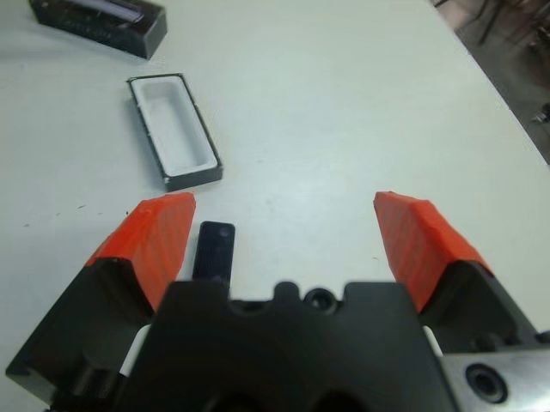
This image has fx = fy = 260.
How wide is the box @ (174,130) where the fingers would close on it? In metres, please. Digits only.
0.048
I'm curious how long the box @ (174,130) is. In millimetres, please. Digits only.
108
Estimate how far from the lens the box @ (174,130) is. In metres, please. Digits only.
0.236
